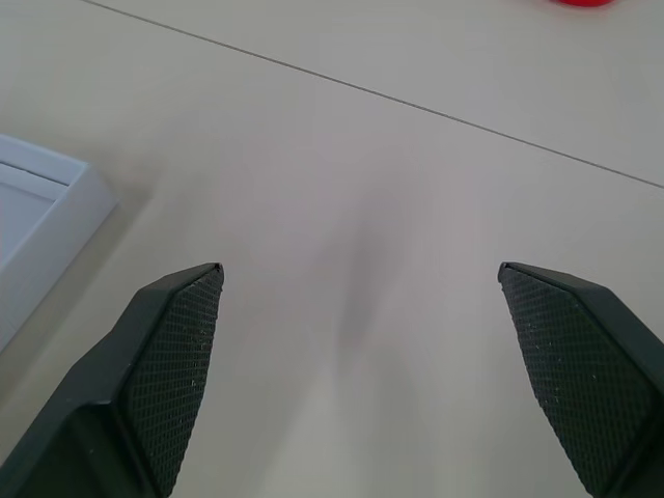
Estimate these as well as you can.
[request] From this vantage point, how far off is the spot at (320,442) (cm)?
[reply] ~14.6 cm.
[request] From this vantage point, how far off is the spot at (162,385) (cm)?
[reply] ~6.6 cm.
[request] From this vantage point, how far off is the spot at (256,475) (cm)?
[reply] ~13.7 cm.
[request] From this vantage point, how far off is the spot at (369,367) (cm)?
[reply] ~16.0 cm.
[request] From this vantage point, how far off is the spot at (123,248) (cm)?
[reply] ~18.3 cm.
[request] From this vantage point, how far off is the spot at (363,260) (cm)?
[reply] ~18.3 cm.
